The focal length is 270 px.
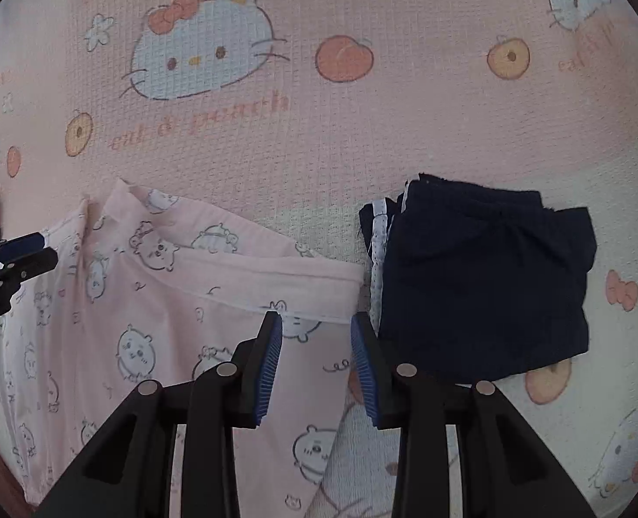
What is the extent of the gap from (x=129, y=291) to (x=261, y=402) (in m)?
0.175

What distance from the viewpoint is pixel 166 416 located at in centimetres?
6.1

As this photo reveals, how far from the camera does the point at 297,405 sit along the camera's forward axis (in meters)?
0.150

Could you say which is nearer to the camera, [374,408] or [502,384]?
[374,408]

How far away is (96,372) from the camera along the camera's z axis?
0.155 metres

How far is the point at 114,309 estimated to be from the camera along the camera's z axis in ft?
0.577

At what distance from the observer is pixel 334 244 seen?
0.186 metres

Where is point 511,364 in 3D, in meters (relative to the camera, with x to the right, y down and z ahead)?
(0.136, 0.074, 0.143)

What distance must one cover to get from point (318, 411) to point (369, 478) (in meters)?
0.061

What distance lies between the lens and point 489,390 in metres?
0.064

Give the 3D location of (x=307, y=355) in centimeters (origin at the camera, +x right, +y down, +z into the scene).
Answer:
(-0.7, 6.0, 16.1)

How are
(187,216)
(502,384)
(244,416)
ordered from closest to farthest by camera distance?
(244,416) → (502,384) → (187,216)

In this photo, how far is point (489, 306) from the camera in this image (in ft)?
0.510

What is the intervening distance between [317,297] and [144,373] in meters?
0.144

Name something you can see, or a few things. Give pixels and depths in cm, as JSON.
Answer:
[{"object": "folded dark blue garment", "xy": [484, 281], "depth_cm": 16.0}]

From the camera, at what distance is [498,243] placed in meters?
0.164

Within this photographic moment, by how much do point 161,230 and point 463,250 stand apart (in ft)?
0.765

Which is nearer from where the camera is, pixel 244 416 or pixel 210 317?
pixel 244 416
